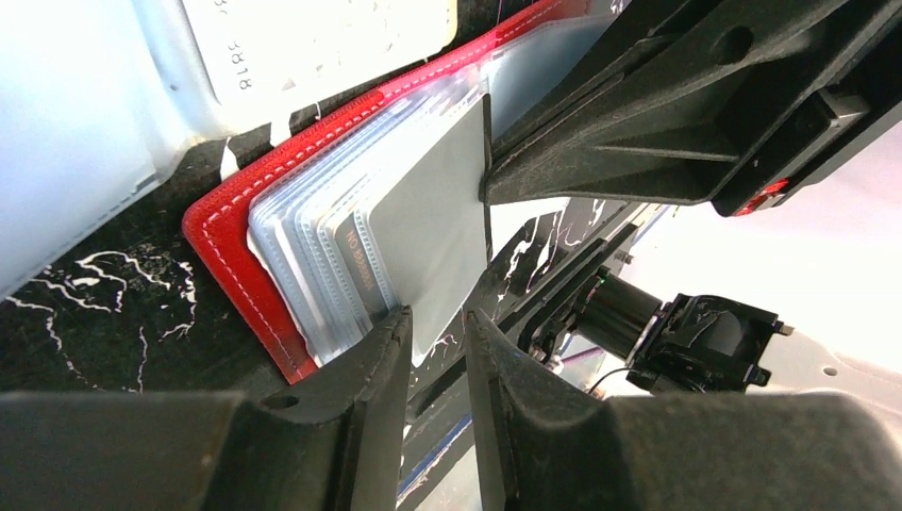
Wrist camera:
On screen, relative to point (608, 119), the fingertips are lower.
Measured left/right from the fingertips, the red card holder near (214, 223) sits 0.05 m to the left.
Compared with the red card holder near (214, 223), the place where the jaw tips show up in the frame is lower.
